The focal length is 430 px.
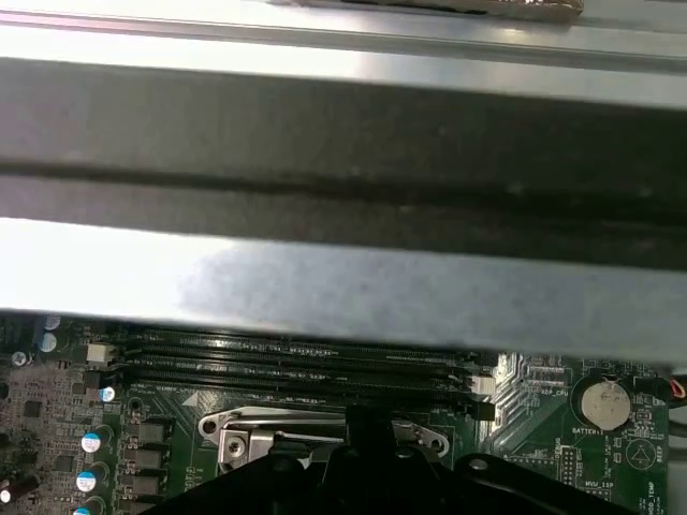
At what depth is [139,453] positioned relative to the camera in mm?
167

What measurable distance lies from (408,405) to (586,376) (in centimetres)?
7.5

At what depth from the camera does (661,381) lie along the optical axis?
0.557 feet

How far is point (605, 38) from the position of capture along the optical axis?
212 millimetres

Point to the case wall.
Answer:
(344, 161)

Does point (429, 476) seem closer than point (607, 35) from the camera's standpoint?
Yes

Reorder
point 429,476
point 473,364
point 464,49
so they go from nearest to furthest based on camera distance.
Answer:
point 429,476, point 473,364, point 464,49

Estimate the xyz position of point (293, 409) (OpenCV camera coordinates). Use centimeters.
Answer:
(-1.9, 6.0, 17.4)

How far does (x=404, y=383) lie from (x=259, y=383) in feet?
0.195

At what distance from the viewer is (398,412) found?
0.567 feet

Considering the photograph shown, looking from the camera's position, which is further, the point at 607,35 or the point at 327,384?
the point at 607,35

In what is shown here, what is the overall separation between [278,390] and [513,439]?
0.099 meters

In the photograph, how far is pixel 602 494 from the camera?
17.3 centimetres

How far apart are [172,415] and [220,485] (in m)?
0.094

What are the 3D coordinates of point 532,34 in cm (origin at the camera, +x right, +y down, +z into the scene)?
(9.7, -11.5, 21.2)

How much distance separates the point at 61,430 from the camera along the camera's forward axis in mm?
175

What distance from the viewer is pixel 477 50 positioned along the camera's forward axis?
212 millimetres

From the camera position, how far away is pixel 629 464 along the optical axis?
174mm
